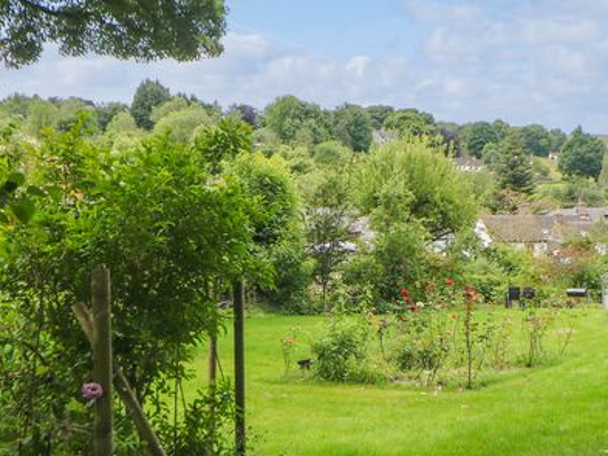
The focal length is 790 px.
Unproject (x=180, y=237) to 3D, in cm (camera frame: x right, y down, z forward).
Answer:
(-64, 6, 426)

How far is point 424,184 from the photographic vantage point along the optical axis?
2505cm

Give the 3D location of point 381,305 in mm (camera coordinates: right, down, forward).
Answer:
(1814, 1807, 17931)

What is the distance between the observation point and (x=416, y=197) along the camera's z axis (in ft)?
81.4

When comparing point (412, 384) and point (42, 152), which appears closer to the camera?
point (42, 152)

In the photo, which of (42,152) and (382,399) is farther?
(382,399)

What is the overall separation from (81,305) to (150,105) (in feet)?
249

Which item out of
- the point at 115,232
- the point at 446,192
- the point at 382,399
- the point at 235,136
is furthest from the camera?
the point at 446,192

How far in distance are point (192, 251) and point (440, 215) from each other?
69.6 feet

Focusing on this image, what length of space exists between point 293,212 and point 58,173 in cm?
1730

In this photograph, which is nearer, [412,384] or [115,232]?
[115,232]

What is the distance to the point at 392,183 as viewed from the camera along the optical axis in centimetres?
2310

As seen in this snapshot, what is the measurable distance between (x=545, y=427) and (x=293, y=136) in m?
66.2

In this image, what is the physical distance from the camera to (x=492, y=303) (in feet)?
57.6

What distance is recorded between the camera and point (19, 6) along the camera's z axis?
13.4 metres

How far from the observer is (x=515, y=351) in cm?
1177

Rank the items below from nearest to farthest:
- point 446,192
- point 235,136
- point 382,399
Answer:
point 235,136 → point 382,399 → point 446,192

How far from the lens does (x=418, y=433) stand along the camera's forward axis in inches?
274

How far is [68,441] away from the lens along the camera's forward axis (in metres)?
3.45

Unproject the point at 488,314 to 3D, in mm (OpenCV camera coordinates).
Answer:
(3211, 1519, 13367)

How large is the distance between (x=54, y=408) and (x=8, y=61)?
1189cm

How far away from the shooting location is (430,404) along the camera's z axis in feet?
28.7

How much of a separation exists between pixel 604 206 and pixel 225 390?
7303 cm
